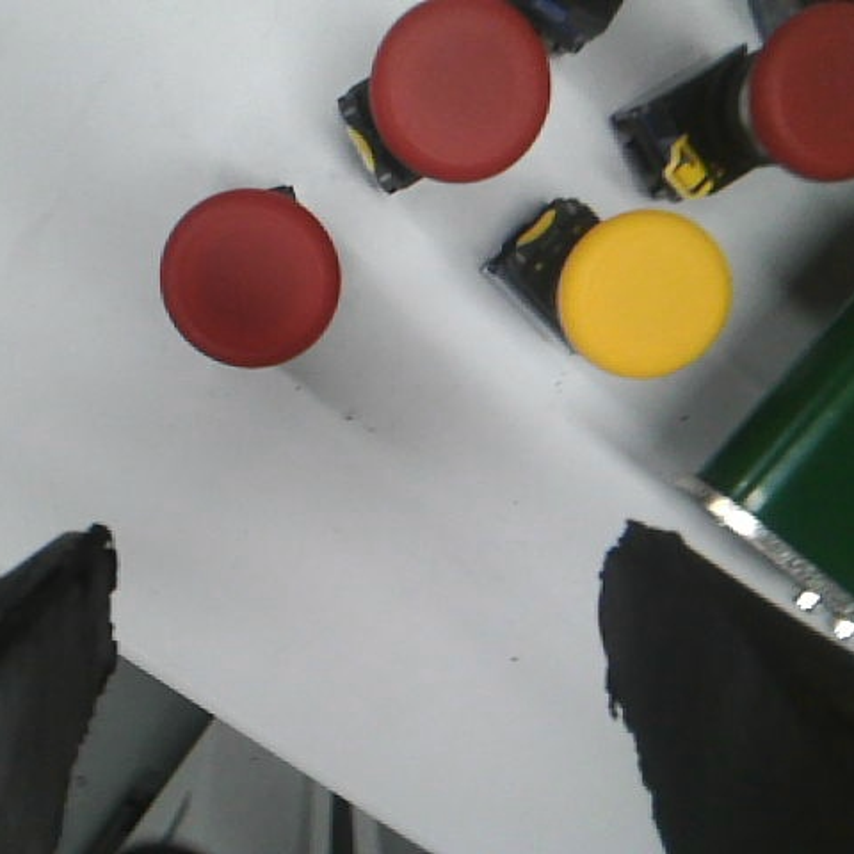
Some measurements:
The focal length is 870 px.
Turned a quarter turn counterclockwise, would the yellow button near [644, 280] sit above the red button near [459, 75] in the picture?
yes
Scanning the image from left to right, is the yellow button near [644, 280] passed before the red button near [459, 75]?
no
